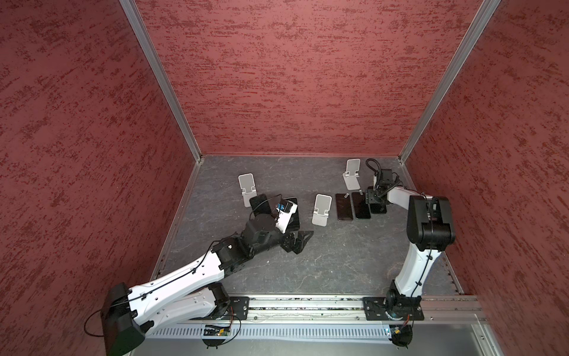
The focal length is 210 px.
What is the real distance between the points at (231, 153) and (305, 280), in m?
0.809
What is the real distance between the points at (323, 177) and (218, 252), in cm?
73.0
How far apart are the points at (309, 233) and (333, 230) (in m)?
0.325
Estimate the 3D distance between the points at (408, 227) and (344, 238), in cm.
36.9
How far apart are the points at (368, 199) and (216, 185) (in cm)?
74.7
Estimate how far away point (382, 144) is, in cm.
120.3
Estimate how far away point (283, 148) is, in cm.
123.1
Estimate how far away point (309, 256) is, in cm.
87.7
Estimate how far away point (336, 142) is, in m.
1.187
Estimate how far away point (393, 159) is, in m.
1.231
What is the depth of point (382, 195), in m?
0.793
